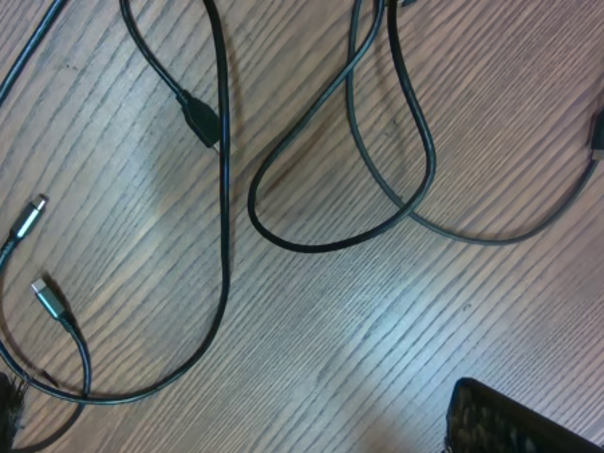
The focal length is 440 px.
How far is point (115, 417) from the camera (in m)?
0.322
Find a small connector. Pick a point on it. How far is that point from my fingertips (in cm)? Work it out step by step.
Where the fingertips would meet: pixel (238, 398), depth: about 9.5 cm
Small connector: pixel (31, 213), depth: about 27.3 cm
Forward = object depth - fingertip depth = 27.3 - 9.5 = 17.8 cm
Right of the fingertips: about -13.1 cm
Down from the fingertips: about -5.1 cm
Distance = sqrt(forward^2 + right^2 + down^2) = sqrt(17.8^2 + (-13.1)^2 + (-5.1)^2) = 22.7 cm
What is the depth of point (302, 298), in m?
0.305
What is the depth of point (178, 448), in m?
0.332
